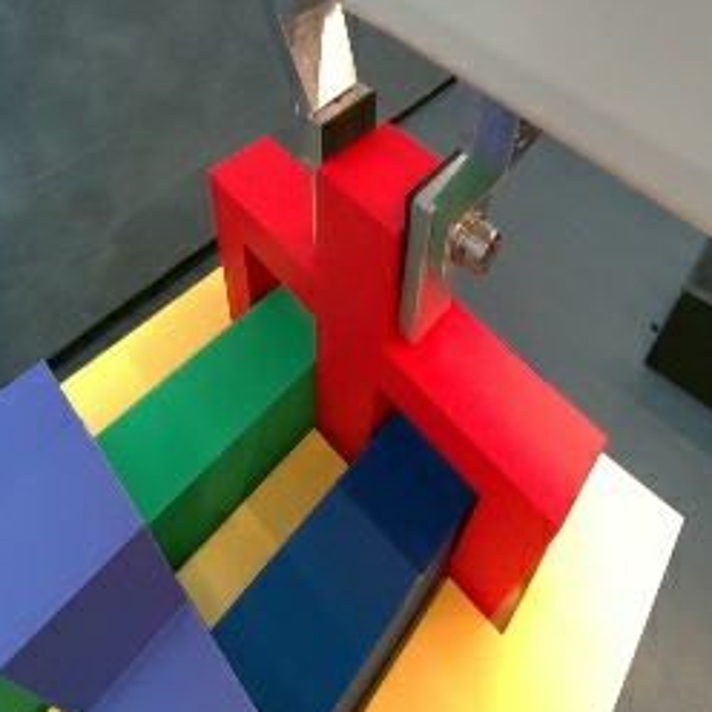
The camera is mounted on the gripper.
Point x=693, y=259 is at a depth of 353 mm.
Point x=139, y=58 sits 314 mm from the camera.
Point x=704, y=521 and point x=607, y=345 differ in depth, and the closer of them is point x=704, y=521.
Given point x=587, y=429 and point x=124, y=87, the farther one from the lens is point x=124, y=87.
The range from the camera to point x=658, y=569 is 168 mm.
